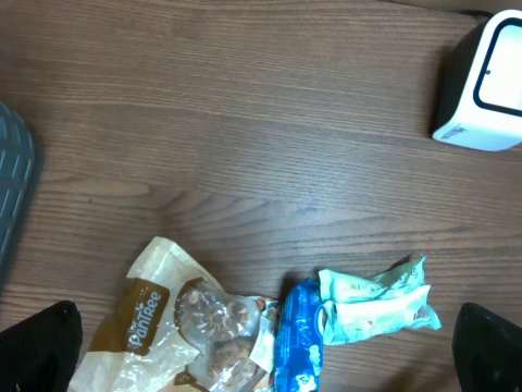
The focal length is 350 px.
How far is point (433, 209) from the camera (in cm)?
40.9
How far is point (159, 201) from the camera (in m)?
0.39
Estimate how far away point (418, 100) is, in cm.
41.6
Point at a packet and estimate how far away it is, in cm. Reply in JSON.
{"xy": [361, 320], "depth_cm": 36.1}
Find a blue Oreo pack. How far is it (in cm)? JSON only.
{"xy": [298, 341], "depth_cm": 35.1}
